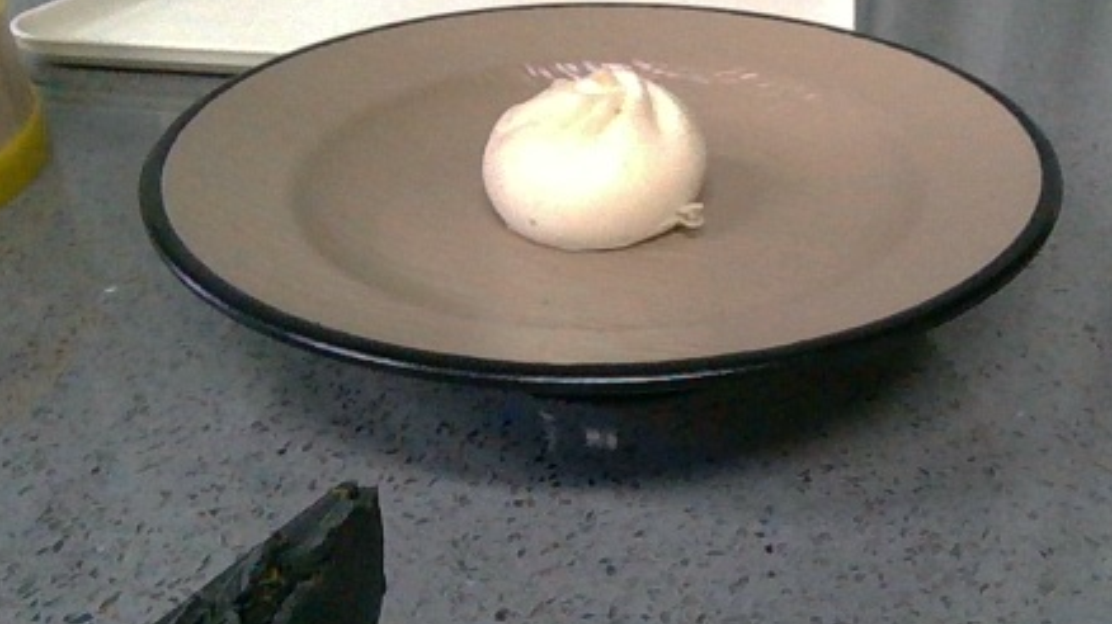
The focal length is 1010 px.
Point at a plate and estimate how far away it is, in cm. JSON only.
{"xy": [882, 188], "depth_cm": 27.6}
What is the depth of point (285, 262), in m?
0.21
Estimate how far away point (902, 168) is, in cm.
27.7
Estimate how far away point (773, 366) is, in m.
0.17
